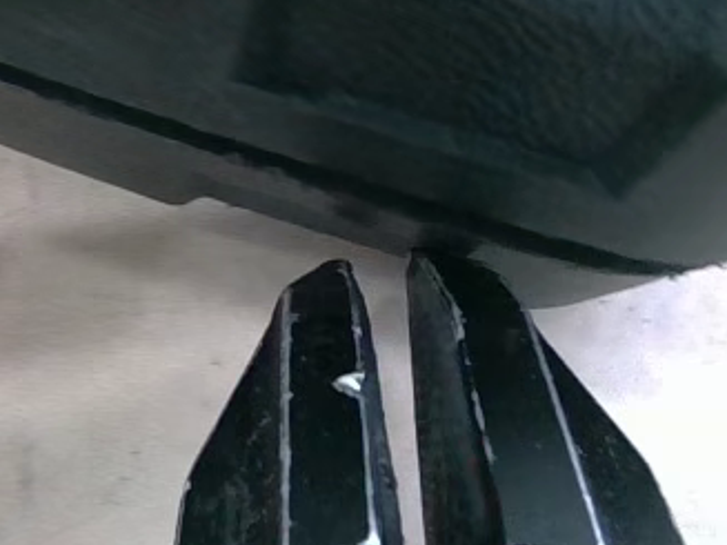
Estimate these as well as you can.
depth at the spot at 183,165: 8.4 cm
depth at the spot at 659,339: 11.1 cm
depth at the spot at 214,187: 8.8 cm
